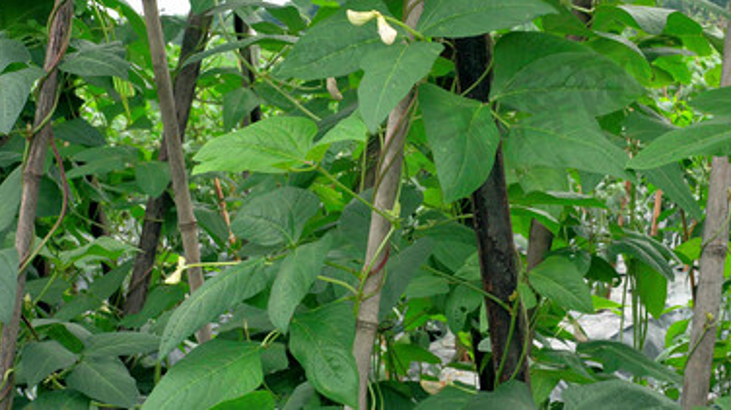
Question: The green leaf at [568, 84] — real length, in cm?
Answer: around 14 centimeters

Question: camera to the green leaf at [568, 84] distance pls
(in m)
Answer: around 1.42 meters

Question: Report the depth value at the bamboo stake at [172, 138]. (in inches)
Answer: around 71 inches

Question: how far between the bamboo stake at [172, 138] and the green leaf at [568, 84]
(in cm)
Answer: around 62 centimeters

